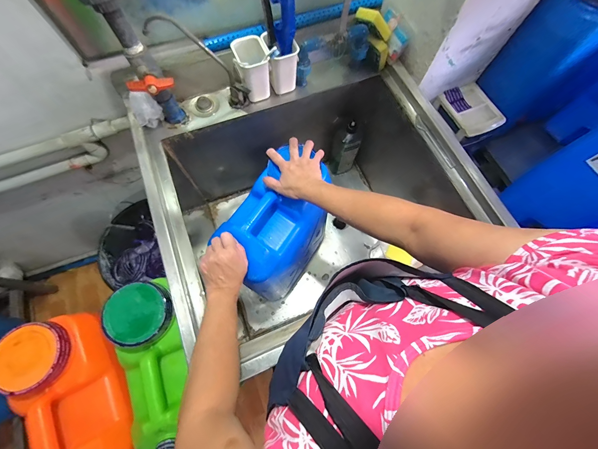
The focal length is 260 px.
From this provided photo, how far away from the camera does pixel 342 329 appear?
0.959 ft

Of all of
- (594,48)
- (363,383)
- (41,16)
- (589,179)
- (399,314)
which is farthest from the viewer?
(594,48)

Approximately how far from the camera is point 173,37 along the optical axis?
608mm

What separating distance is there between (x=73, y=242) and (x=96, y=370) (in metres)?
0.947

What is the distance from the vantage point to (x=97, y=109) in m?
0.700

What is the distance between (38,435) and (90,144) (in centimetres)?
69.0

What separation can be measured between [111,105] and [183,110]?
8.39 inches

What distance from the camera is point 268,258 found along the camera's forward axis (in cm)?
55.8

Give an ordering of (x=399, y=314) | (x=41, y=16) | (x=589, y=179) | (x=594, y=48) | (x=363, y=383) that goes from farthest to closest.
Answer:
(x=594, y=48), (x=589, y=179), (x=41, y=16), (x=399, y=314), (x=363, y=383)

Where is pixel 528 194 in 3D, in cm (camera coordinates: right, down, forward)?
(61.7, -8.2, 70.8)

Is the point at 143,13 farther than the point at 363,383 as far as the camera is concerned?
Yes

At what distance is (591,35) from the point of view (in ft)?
2.102

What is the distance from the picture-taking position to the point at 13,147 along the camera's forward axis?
2.303 ft

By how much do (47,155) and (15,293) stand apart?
83.8 centimetres

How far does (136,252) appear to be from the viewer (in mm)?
942

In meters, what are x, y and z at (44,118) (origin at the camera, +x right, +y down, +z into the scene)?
(-0.635, -0.263, 0.655)

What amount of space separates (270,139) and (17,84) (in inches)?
27.93

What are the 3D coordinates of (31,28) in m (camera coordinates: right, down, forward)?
(-0.531, -0.388, 0.521)

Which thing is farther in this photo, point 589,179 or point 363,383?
point 589,179

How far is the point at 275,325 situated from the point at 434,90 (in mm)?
878

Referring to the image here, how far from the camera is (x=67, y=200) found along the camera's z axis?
3.238 ft

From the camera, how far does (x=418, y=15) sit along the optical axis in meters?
0.613

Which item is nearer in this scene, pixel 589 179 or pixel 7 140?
pixel 589 179
